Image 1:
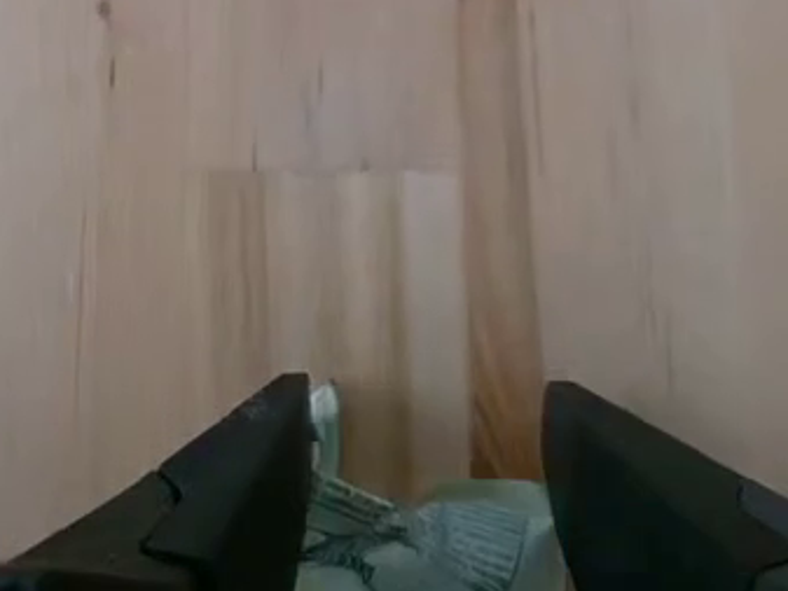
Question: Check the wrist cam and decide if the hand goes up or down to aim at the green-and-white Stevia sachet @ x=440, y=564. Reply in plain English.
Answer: Move down in the image.

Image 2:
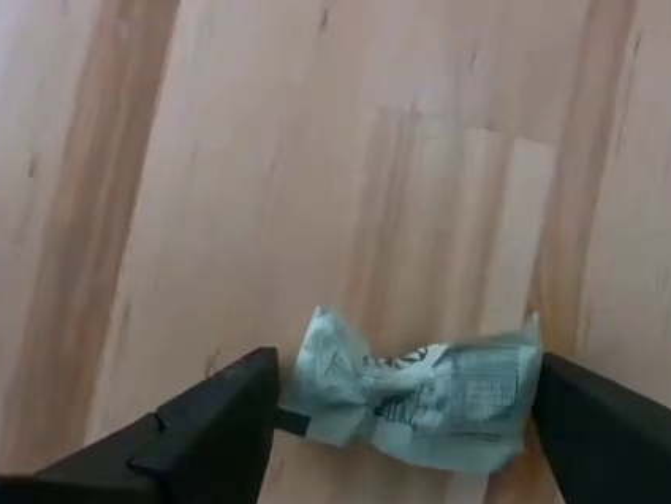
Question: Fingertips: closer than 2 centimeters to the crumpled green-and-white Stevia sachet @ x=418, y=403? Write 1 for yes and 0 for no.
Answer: 1

